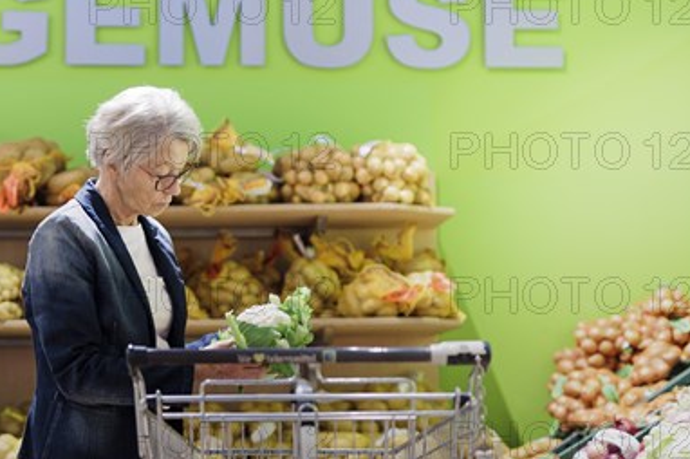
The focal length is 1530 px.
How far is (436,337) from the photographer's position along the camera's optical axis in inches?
271

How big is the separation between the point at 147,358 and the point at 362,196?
11.7 ft

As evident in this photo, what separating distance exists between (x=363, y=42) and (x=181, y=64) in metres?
0.84

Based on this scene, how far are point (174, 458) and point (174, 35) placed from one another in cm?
415

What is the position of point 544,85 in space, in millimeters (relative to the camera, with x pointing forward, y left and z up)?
(7116, -923, 665)

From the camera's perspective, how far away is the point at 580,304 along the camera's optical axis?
7042 millimetres

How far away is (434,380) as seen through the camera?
6.75 meters

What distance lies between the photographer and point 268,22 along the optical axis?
7009 mm

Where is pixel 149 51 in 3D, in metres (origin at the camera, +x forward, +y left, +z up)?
(6.94, 0.90, 0.81)

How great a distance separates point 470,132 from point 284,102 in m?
0.87

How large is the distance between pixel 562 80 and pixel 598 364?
1.33 meters

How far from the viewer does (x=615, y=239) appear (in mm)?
7108

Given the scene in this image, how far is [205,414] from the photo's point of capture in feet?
9.30

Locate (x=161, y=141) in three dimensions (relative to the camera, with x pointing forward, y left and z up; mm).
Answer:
(3868, 466, 223)

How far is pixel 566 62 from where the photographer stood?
713cm

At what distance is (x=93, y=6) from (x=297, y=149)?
1147mm

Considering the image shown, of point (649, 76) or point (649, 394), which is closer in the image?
point (649, 394)

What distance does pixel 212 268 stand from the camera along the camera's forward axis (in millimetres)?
6429

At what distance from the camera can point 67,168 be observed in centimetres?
659
